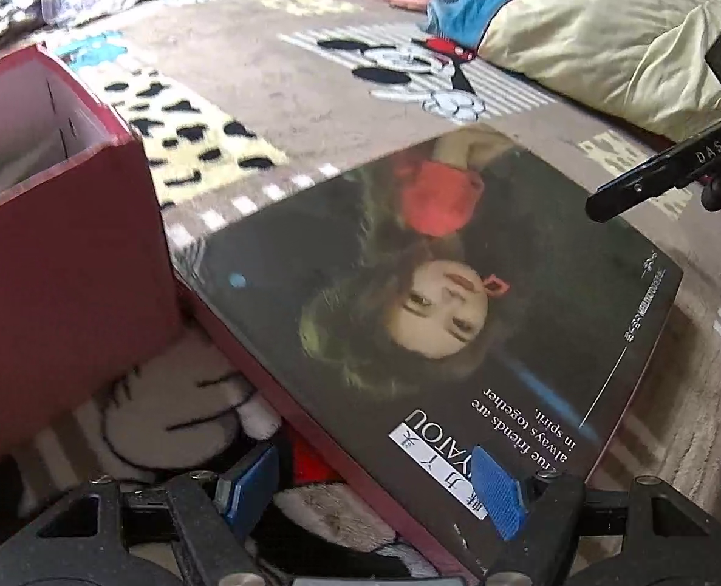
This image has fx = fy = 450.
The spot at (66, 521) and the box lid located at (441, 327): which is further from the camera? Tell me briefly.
That's the box lid located at (441, 327).
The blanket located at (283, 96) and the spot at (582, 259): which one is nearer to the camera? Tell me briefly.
the spot at (582, 259)
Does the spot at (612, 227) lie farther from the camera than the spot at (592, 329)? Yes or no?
yes
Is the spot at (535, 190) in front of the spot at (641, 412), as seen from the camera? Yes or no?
no
